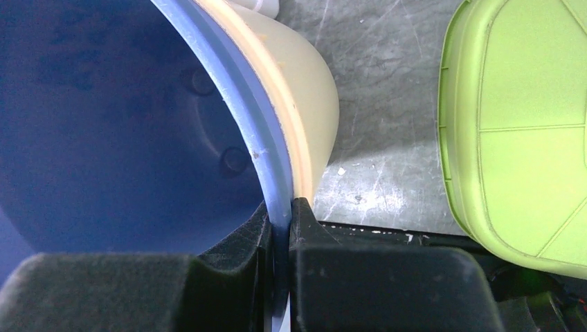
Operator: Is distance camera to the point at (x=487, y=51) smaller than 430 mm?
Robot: yep
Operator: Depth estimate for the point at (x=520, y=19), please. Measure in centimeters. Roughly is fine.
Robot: It's 21 cm away.
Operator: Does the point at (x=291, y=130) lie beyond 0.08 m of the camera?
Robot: yep
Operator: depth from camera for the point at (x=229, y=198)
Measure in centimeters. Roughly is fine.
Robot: The camera is 26 cm from the point at (x=229, y=198).
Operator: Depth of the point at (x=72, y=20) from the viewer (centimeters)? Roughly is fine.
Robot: About 19 cm from the camera.
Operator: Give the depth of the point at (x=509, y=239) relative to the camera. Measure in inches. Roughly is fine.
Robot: Approximately 10 in.
